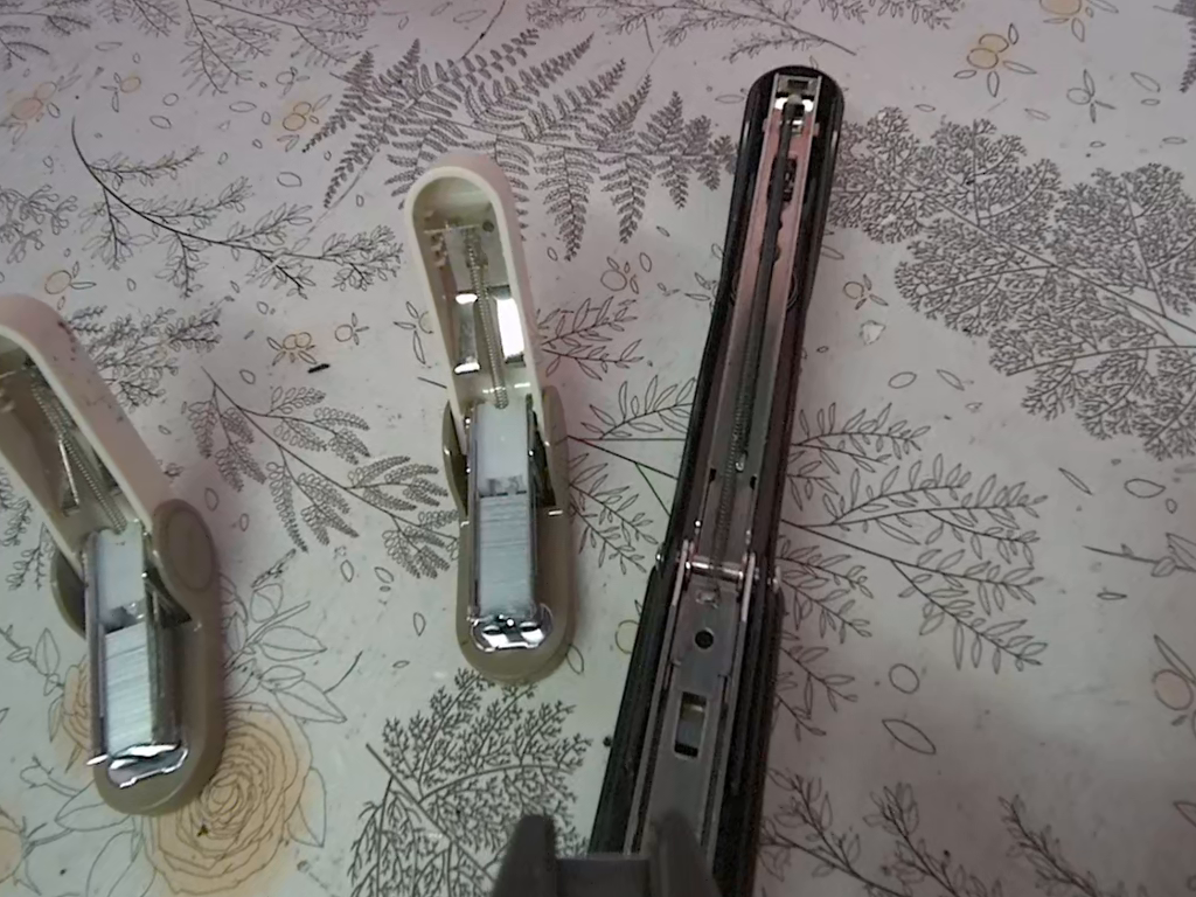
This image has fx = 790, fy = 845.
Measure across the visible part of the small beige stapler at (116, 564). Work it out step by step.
Actual size ≈ 10.9 cm
Opposite edges: (15, 295), (200, 787)
Size in pixels = √((200 − 15)² + (787 − 295)²) = 526 px
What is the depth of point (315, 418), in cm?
22.7
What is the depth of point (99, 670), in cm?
18.1
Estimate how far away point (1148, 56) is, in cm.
25.1
